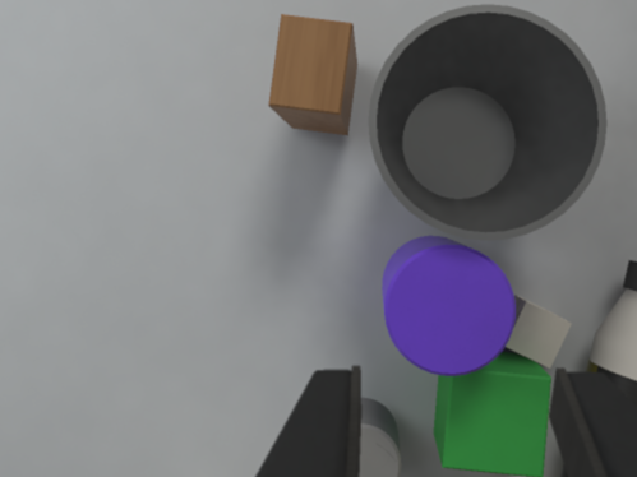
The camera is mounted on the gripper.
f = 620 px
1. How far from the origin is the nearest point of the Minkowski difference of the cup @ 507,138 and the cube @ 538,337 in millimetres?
45 mm.
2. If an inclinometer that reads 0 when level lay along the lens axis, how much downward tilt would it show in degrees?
84°.
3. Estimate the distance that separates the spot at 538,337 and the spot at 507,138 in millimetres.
95 mm.
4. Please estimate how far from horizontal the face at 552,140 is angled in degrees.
80°.
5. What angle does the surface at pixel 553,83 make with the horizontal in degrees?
80°.
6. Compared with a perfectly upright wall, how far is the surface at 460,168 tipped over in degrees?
90°.
